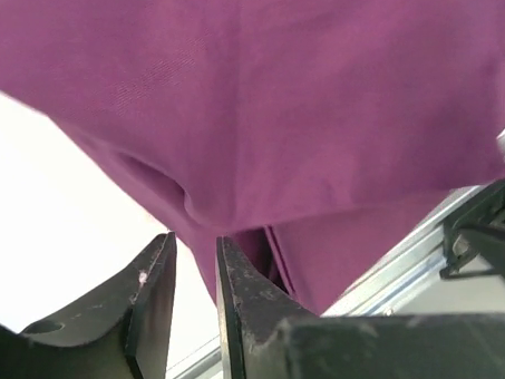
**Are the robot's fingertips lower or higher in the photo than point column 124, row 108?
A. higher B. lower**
B

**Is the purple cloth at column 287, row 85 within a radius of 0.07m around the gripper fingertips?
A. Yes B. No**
B

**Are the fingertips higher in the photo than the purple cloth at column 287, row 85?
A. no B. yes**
A

